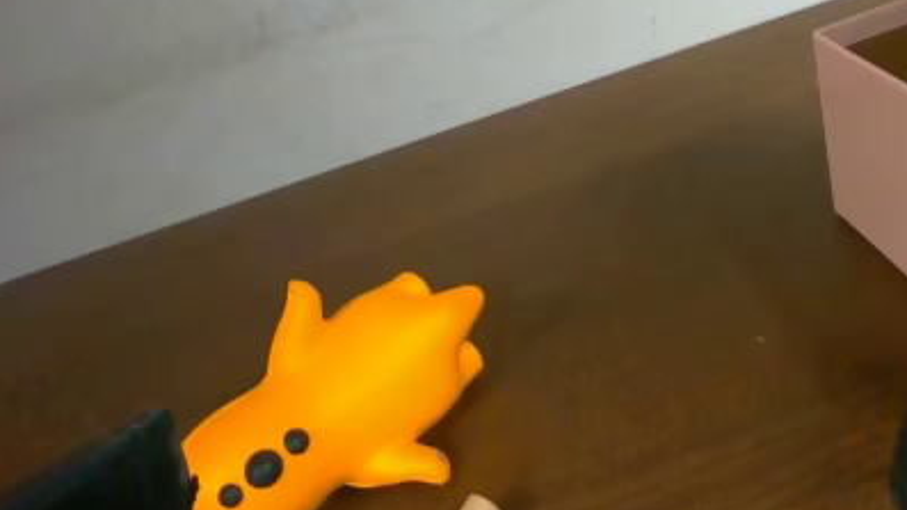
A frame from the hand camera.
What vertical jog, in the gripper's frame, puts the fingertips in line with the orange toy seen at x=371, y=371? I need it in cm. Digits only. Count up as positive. -13.5
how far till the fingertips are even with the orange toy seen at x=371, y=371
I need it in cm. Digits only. 17.3
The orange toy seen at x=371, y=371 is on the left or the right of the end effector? left
